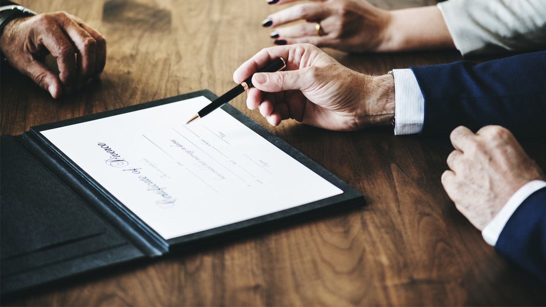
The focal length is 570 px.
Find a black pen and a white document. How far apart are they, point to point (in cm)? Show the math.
Black pen: at (238, 90), depth ≈ 62.1 cm
White document: at (188, 166), depth ≈ 53.7 cm
Gap across the image ≈ 9.1 cm
Depth gap = 62.1 − 53.7 = 8.4 cm
Straight-line distance = √(gap across the image² + depth gap²) = √(9.1² + 8.4²) = 12.4 cm
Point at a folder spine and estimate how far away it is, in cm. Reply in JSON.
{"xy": [94, 196], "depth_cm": 50.0}
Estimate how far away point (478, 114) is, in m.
0.611
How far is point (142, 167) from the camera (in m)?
0.532
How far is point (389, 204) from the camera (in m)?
0.521
